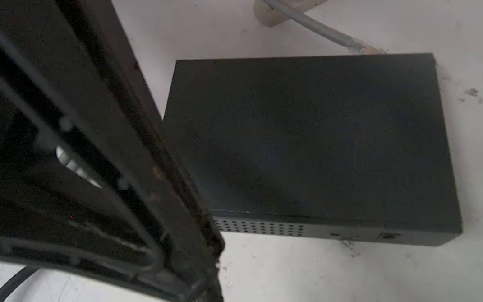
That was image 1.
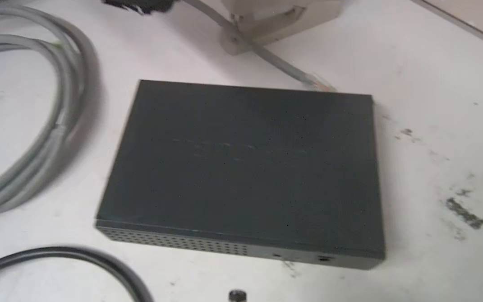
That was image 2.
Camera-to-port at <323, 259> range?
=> 16.4 centimetres.
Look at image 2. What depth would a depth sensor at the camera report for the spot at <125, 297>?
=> 16.7 centimetres.
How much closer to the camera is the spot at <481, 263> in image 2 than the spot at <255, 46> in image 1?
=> 7.2 centimetres.
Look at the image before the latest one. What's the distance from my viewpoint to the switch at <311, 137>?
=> 17.2 centimetres.
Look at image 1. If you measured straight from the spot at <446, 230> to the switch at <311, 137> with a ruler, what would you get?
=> 7.7 centimetres.
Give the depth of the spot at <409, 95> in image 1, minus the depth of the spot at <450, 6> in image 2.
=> -13.3 centimetres.
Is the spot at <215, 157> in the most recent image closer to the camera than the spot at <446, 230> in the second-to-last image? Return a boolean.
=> False
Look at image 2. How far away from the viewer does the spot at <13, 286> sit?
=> 17.1 centimetres.
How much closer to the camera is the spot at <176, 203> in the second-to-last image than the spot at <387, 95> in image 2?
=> 16.6 centimetres.
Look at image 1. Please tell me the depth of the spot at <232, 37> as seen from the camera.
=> 25.2 centimetres.
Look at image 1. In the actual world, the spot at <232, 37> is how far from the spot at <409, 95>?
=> 13.7 centimetres.
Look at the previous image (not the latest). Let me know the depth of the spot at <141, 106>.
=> 7.8 centimetres.
